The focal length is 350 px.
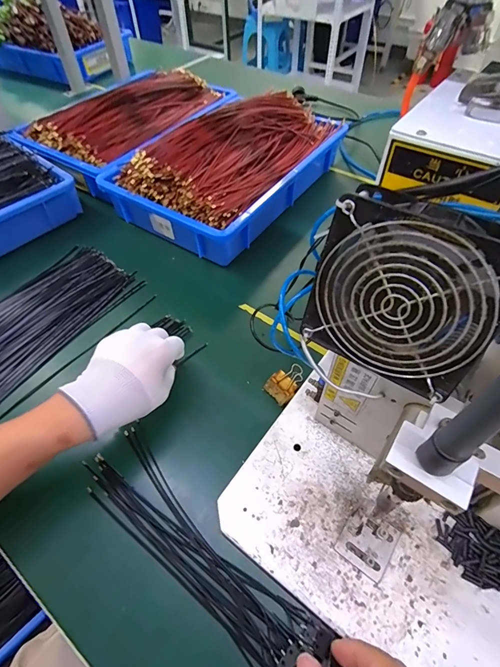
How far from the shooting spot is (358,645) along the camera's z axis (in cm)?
25.4

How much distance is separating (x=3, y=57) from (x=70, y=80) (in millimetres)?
356

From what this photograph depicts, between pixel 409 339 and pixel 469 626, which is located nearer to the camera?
pixel 409 339

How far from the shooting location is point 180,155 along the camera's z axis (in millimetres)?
567

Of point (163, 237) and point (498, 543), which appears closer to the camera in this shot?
point (498, 543)

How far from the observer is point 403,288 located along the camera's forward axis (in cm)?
23.0

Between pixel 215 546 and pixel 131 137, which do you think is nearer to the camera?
pixel 215 546

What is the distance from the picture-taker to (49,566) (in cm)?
34.7

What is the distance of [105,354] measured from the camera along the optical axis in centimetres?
37.4

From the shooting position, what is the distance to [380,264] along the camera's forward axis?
0.760 ft

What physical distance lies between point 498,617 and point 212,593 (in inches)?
9.51

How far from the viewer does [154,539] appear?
1.140 feet

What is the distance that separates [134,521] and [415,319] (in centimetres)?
32.9

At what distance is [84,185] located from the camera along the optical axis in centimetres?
70.8

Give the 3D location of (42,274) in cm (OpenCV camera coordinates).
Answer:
(-34.0, -9.7, 57.8)

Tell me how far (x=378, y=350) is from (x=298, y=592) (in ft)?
0.73

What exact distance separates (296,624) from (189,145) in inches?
24.97

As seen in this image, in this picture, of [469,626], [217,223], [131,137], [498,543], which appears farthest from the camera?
[131,137]

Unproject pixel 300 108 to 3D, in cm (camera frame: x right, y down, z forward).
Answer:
(10.2, -45.5, 71.1)

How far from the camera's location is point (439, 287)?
0.22 metres

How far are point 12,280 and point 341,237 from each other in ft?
1.81

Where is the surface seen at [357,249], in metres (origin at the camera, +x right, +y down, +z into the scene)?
(0.072, -0.056, 0.235)

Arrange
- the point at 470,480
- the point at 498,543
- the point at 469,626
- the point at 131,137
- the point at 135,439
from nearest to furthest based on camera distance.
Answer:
the point at 470,480 < the point at 469,626 < the point at 498,543 < the point at 135,439 < the point at 131,137
